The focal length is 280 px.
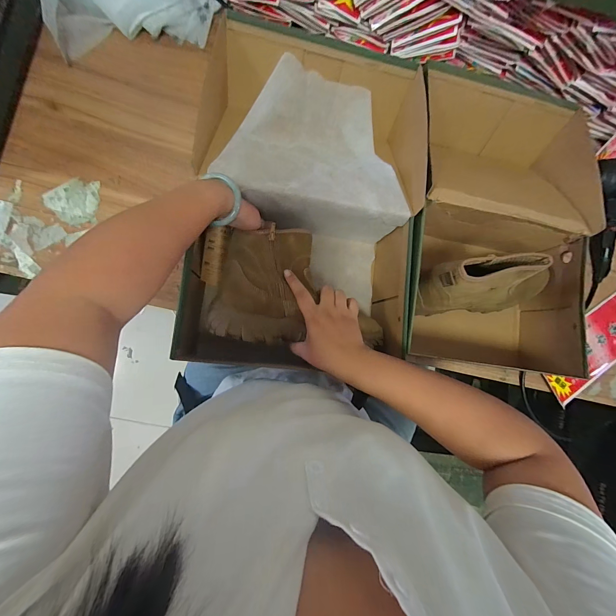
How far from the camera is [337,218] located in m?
0.453

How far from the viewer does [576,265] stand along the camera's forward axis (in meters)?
0.504

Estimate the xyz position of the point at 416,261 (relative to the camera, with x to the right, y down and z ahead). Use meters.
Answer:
(0.164, -0.071, 0.425)

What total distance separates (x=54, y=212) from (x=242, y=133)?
34.1 cm

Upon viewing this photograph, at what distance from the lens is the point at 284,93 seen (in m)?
0.469

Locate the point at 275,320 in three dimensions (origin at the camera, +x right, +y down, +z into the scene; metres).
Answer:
(-0.046, 0.017, 0.386)

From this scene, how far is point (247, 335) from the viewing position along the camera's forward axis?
37.1 centimetres

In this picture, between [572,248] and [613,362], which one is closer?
[572,248]

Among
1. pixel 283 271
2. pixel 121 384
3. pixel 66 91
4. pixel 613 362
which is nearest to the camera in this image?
pixel 283 271

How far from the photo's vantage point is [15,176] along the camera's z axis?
0.448m

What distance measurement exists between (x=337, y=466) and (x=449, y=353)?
544 millimetres

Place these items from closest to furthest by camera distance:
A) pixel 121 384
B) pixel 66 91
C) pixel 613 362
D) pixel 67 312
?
pixel 67 312 < pixel 66 91 < pixel 613 362 < pixel 121 384

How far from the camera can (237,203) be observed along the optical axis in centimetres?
35.9

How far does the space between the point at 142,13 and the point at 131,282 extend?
0.588 meters

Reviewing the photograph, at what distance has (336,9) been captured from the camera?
0.504 m

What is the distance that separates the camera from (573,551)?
0.209 meters

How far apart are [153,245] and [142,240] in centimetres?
1.1

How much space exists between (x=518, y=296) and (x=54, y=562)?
25.63 inches

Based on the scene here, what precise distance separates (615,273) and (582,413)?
338mm

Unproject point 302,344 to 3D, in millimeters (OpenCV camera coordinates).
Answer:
(-8, 49, 389)

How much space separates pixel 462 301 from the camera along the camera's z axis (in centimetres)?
46.7

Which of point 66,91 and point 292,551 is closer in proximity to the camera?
point 292,551

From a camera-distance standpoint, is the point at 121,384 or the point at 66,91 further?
the point at 121,384
